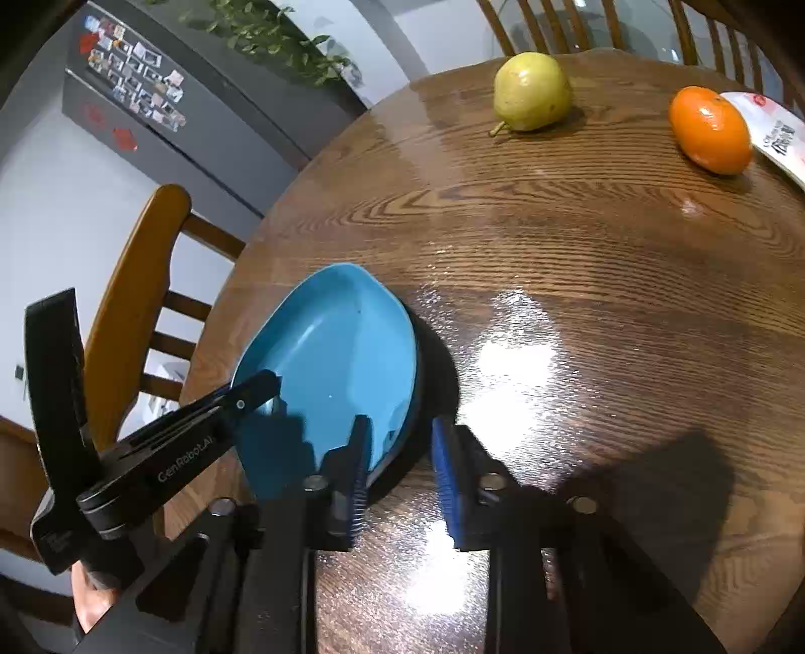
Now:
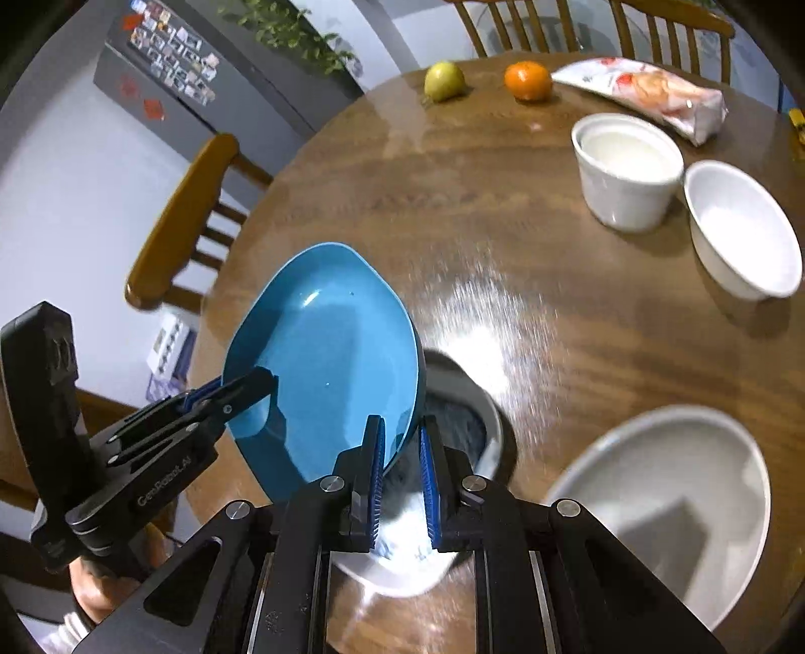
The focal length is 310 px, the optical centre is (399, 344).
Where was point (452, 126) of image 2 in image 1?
[577, 205]
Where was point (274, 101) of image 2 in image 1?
[255, 122]
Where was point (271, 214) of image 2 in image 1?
[227, 349]
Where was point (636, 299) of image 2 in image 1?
out of view
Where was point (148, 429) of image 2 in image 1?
moved
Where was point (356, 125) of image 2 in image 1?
[359, 169]
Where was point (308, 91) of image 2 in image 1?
[296, 106]
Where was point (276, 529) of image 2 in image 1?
on the gripper
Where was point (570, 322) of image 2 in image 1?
out of view
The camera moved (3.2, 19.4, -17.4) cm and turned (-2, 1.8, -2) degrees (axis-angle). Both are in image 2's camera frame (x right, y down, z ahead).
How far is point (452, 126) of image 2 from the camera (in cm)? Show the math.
Match in image 1: (577, 205)
Lens distortion: too large to triangulate
Depth by eye ≈ 31.4 cm
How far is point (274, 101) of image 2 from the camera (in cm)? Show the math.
Match in image 1: (255, 122)
Lens distortion: too large to triangulate
Depth by eye ≈ 81.2 cm
